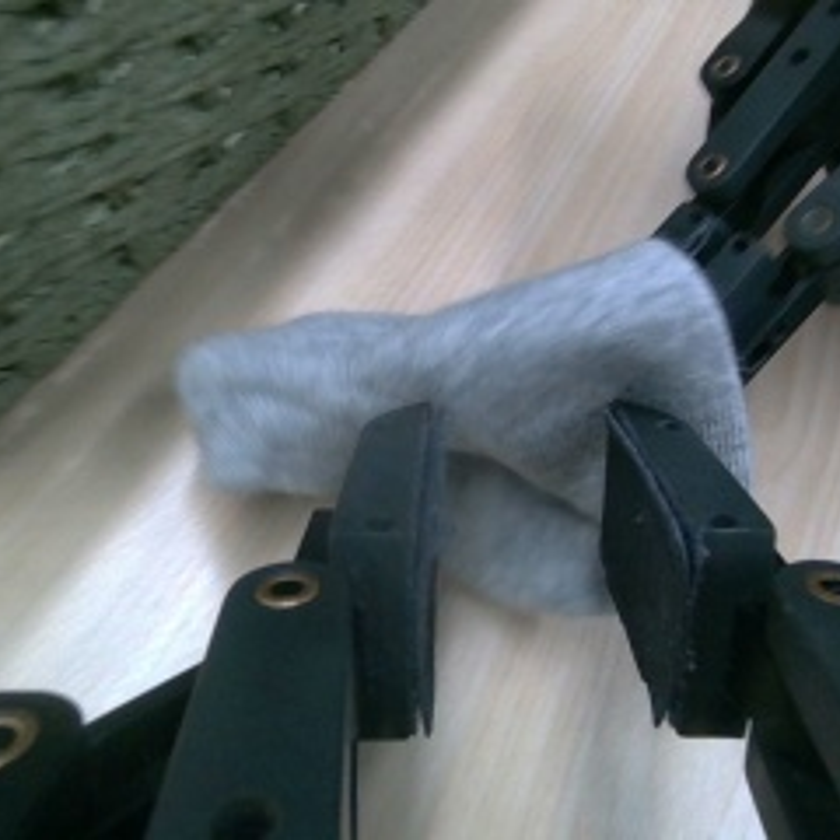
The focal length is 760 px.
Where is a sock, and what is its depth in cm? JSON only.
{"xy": [495, 369], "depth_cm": 8.9}
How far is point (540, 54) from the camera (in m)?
0.227
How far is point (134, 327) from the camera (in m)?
0.145
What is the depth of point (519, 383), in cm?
9.0
